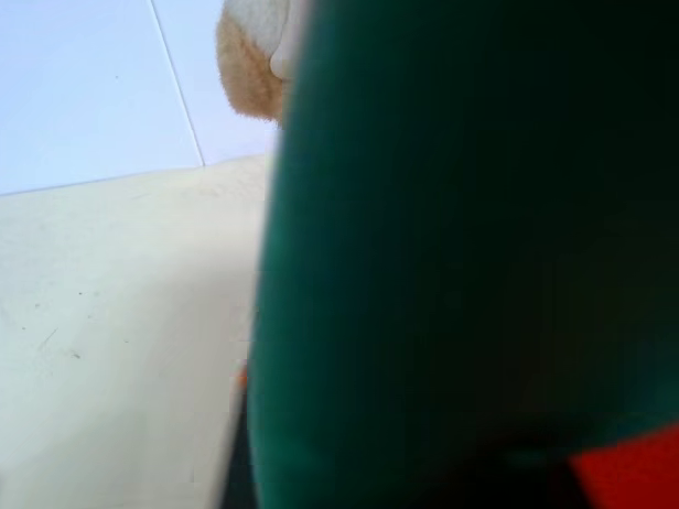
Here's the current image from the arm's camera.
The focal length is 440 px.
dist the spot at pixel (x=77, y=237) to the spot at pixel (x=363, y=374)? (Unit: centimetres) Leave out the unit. 41.8
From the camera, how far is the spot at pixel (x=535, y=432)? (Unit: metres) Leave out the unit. 0.063
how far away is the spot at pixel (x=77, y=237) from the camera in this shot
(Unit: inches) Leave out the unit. 15.6
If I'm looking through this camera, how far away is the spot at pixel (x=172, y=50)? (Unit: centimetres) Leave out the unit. 40.6
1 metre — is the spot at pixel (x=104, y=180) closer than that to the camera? Yes
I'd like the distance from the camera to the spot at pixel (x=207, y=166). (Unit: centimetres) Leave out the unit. 48.7
